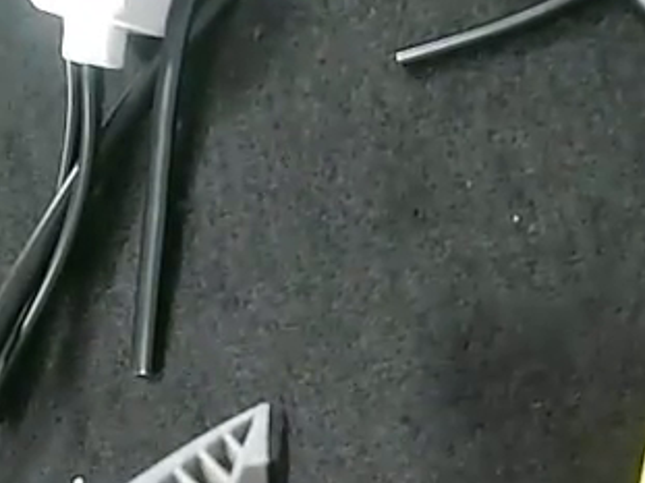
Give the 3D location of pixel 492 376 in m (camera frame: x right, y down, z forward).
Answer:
(0.026, 0.021, 0.144)

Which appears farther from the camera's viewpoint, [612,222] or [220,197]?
[220,197]

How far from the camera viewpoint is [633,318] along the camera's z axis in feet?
0.450

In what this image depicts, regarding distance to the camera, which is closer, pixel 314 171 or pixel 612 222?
pixel 612 222

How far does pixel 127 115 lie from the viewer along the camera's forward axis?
0.584ft

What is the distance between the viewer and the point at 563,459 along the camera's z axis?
0.449 ft

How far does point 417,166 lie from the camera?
0.511 ft

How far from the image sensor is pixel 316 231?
16.1 centimetres

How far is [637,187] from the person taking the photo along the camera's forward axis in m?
0.141

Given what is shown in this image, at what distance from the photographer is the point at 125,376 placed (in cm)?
17.1

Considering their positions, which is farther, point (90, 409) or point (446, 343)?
point (90, 409)

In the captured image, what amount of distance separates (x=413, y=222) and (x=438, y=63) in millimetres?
27

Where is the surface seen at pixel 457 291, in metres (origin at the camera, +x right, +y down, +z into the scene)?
(0.021, 0.008, 0.149)

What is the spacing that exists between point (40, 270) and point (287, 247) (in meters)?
0.049

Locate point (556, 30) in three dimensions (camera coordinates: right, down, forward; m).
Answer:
(0.037, -0.033, 0.151)

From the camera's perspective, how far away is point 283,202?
6.49 inches

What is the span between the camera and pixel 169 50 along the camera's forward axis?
173 millimetres

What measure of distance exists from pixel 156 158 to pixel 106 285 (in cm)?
2.6

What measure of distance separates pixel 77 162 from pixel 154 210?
20 millimetres

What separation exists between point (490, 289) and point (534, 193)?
0.053 feet
